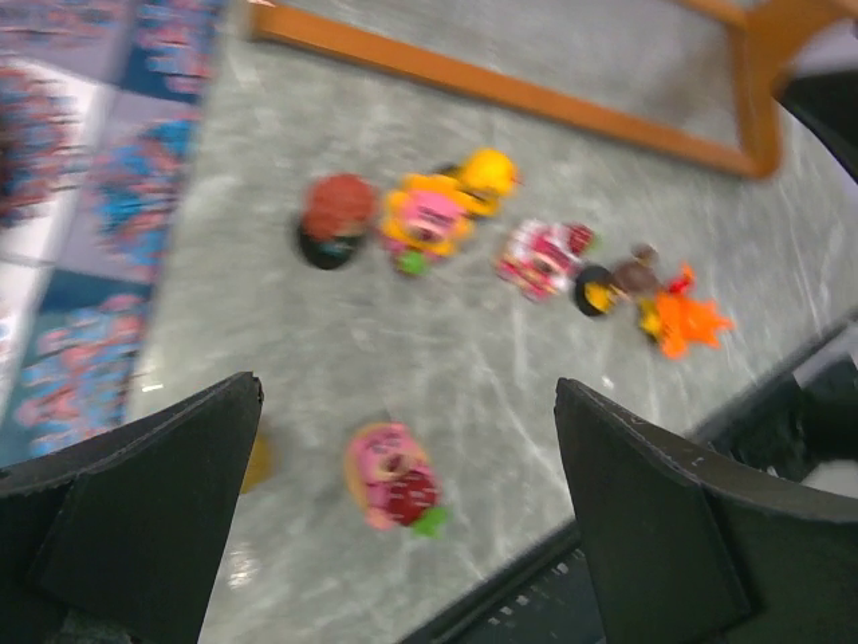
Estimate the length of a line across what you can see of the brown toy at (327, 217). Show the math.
Actual size ≈ 4.0 cm
Edges: (305, 210), (368, 231)
Size in the image = √((368 - 305)² + (231 - 210)²) = 66 px
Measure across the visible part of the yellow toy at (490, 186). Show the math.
Actual size ≈ 3.6 cm
Edges: (472, 156), (501, 203)
Size in the image = √((501 - 472)² + (203 - 156)²) = 55 px
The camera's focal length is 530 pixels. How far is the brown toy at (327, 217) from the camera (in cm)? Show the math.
Distance from the camera = focal length × actual size / size in the image = 530 × 4.0 / 66 = 32.1 cm
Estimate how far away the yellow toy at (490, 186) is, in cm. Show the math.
Distance from the camera = focal length × actual size / size in the image = 530 × 3.6 / 55 = 34.7 cm
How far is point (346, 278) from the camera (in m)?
0.351
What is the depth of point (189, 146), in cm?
32.5
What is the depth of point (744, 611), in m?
0.064
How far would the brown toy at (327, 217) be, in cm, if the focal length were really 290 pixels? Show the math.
Distance from the camera = focal length × actual size / size in the image = 290 × 4.0 / 66 = 17.6 cm
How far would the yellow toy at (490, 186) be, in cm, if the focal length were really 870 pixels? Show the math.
Distance from the camera = focal length × actual size / size in the image = 870 × 3.6 / 55 = 56.9 cm
